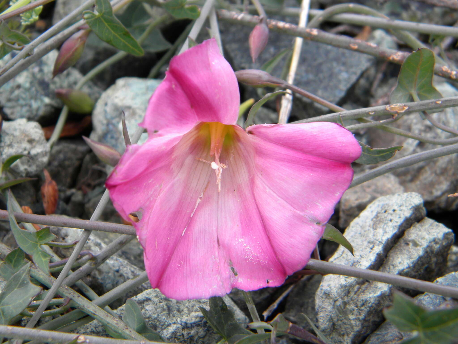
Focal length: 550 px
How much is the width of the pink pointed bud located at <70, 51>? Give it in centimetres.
roughly 0.5 centimetres
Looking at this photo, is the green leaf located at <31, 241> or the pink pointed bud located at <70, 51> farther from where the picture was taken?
the pink pointed bud
